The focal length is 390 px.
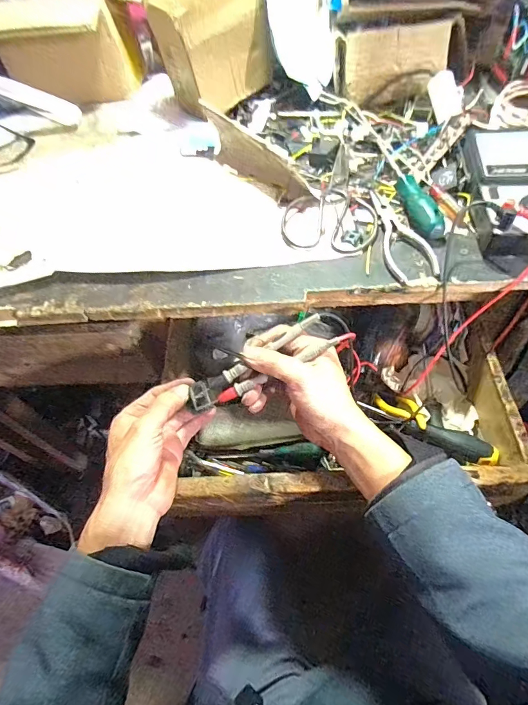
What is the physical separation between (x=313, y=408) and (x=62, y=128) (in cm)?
66.6

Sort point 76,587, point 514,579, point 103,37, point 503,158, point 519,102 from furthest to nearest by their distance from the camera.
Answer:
point 103,37 > point 519,102 > point 503,158 > point 76,587 > point 514,579

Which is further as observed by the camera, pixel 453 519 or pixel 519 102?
pixel 519 102

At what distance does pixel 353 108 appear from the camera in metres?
0.545

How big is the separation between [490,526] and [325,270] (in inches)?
11.02

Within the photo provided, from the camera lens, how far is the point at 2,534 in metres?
0.955

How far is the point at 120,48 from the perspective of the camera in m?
0.638

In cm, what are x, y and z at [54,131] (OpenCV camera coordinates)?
(-35.7, -37.6, 65.5)

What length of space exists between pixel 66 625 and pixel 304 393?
0.869 feet

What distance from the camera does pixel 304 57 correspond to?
0.574 meters

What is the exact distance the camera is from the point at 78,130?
25.90 inches

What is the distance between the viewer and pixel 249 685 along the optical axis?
1.455 ft

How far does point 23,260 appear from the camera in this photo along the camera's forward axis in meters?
0.484

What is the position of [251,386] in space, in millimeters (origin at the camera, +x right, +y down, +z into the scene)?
(-12, 33, 376)

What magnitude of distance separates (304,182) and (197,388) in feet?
0.934

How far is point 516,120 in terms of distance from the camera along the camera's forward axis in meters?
0.490

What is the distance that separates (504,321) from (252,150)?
1.315ft

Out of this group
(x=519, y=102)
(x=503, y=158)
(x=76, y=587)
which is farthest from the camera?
(x=519, y=102)

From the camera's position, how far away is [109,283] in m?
0.451

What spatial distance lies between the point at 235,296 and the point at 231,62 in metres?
0.408

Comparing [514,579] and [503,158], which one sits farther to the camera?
[503,158]

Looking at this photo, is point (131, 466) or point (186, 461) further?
point (186, 461)

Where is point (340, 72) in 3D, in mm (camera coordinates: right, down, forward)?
(112, -409, 564)
